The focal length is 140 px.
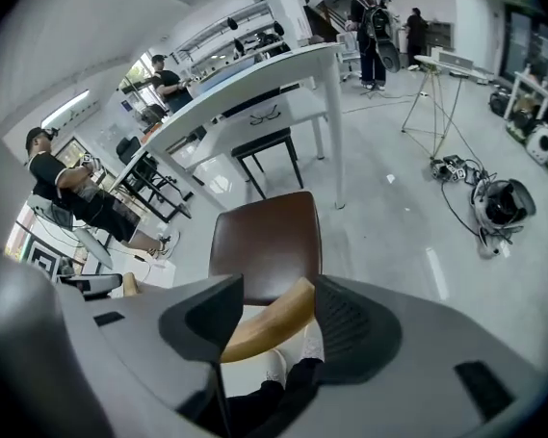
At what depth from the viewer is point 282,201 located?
48.4 cm

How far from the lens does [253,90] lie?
0.307m

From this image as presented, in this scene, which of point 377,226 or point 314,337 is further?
point 377,226

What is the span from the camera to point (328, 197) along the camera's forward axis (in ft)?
2.943

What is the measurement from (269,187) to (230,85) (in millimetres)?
899

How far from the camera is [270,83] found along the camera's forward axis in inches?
11.34

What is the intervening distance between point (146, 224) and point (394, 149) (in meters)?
3.038

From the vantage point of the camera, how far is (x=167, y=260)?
122.4 cm

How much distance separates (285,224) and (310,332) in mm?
556

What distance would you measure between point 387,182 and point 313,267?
838 millimetres

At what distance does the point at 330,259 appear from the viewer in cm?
72.4

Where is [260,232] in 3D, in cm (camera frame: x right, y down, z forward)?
(-4.3, 4.3, 46.0)

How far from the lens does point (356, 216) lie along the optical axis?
2.526 feet

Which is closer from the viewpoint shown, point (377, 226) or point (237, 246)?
point (237, 246)

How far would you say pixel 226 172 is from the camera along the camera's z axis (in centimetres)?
151.1

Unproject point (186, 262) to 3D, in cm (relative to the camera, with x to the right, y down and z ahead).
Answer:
(-73.6, 37.4, 111.4)

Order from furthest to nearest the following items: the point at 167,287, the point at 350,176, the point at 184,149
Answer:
the point at 184,149, the point at 167,287, the point at 350,176

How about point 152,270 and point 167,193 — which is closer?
point 152,270

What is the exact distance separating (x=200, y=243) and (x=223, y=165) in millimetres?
976

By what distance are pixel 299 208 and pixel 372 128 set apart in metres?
1.286

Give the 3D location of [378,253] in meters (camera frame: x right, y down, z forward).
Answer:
(0.523, 0.184, 0.636)

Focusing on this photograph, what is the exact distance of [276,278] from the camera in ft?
1.226

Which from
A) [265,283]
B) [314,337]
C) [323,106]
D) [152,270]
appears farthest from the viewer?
[152,270]
